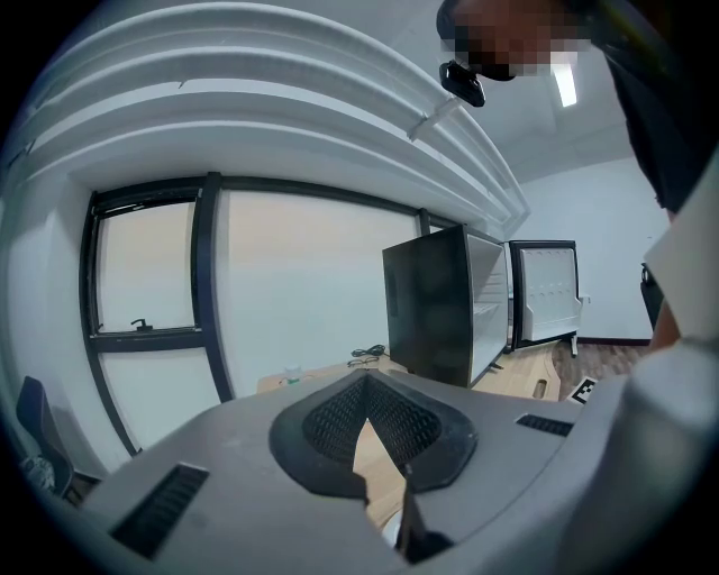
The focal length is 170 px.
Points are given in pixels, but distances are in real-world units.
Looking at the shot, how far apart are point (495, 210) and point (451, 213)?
3.329 feet

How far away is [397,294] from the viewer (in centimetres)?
61.3

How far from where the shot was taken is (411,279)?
546 millimetres

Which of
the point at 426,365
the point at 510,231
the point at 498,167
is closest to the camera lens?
the point at 426,365

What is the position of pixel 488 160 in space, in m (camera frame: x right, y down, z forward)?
(1.049, -1.062, 1.021)

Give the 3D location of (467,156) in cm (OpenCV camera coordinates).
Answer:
(80.8, -100.0, 98.3)

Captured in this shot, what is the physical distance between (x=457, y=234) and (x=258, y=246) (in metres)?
0.95

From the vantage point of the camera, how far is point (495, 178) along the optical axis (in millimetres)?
1283

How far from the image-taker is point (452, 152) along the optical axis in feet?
3.13

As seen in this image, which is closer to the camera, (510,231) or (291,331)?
(291,331)

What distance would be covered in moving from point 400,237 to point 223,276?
129.8cm

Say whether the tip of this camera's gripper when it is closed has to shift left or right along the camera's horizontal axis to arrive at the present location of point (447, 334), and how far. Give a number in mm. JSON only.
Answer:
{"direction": "right", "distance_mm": 233}

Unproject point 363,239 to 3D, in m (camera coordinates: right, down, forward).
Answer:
(0.010, -0.343, 1.200)

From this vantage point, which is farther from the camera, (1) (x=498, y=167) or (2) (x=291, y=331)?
(1) (x=498, y=167)

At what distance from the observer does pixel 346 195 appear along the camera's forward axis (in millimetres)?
1117

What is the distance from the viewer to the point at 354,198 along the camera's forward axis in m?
1.15

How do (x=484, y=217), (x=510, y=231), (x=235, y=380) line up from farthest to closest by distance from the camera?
1. (x=510, y=231)
2. (x=484, y=217)
3. (x=235, y=380)

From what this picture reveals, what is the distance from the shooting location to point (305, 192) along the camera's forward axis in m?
0.98

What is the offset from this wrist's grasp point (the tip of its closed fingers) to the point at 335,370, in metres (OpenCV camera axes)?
(-0.120, 0.294, 0.555)

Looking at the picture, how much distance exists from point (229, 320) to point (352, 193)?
3.718 ft

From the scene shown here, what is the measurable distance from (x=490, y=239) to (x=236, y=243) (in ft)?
3.87

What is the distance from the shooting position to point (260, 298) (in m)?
0.85

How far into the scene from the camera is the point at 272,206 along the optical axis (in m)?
0.90

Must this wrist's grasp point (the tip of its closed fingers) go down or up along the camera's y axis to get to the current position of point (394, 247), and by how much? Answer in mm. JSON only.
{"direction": "up", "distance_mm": 197}

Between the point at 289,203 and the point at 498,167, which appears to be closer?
the point at 289,203

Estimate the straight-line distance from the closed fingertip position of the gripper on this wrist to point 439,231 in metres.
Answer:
0.44

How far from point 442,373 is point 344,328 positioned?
722 mm
